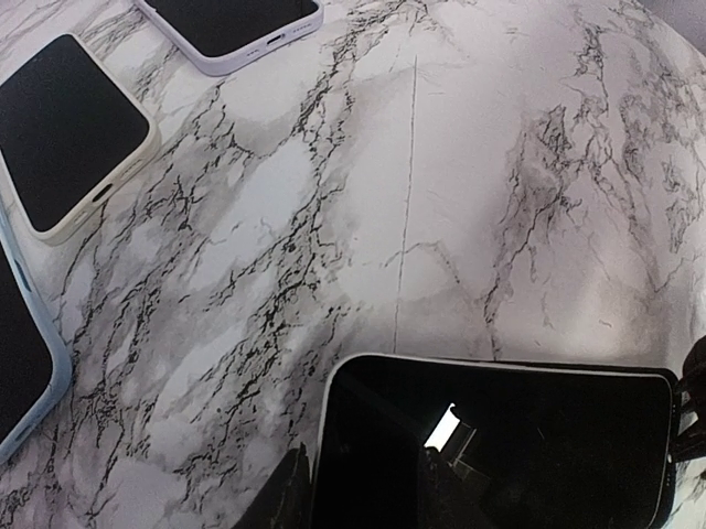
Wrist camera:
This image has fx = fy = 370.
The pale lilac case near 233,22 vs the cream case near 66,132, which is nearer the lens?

The cream case, by the look of it.

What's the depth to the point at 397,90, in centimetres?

Depth: 16.4 cm.

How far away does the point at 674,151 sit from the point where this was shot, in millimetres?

It's about 177 mm away.

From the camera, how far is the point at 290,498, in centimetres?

6.9 cm.

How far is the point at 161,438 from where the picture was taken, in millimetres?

Looks like 109 mm.

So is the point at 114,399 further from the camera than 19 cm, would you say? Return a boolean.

false

